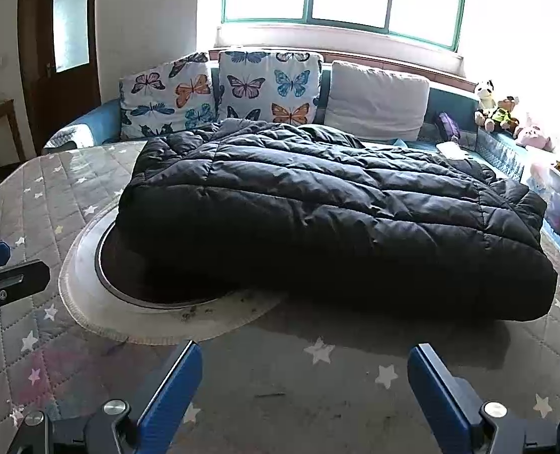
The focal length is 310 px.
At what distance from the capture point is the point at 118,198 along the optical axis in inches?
15.98

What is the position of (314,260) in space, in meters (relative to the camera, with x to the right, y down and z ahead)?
(0.026, 0.025, 0.232)

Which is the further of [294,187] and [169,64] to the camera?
[169,64]

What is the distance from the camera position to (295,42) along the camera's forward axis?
1.892 meters

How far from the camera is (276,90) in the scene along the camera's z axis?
1.468 m

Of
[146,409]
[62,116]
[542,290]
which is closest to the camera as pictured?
[146,409]

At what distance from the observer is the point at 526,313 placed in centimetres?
19.9

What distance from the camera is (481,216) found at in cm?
23.4

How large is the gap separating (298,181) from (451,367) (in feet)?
0.657

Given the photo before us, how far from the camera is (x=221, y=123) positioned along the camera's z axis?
381 mm

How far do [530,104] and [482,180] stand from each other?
1638 millimetres

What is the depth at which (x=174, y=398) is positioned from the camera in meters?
0.083

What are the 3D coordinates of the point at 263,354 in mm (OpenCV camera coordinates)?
(-13, 93, 212)

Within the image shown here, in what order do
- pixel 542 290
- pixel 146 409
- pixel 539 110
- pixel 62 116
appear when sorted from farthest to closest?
pixel 62 116 > pixel 539 110 > pixel 542 290 > pixel 146 409

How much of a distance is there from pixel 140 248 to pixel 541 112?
1.880 meters

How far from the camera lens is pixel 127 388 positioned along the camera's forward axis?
7.22 inches

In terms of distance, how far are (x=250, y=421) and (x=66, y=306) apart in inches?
8.21

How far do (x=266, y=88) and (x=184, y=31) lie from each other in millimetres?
638

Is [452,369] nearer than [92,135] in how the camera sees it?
Yes

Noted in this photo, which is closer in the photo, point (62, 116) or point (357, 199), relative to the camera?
point (357, 199)

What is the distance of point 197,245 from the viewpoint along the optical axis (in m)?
0.254

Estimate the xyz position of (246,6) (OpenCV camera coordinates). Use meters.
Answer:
(-0.270, -1.609, 1.810)

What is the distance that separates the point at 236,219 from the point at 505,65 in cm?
212.2
